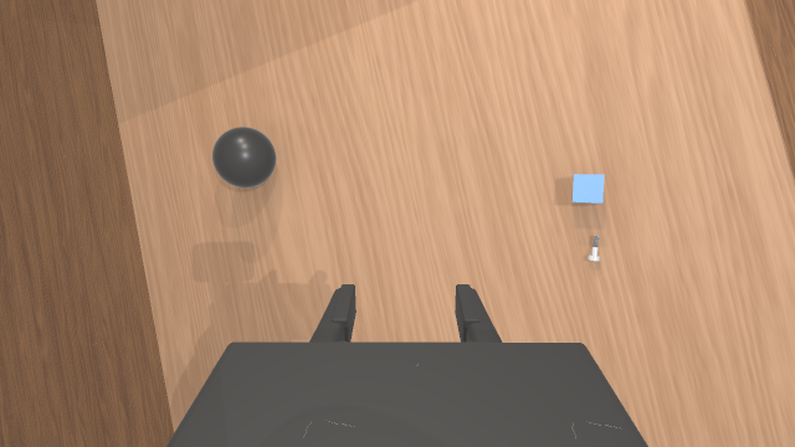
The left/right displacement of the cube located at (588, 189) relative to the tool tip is 15.8 cm right.
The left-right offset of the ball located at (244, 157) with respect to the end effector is 16.6 cm left.
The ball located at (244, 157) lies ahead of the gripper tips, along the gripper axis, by 31.2 cm.
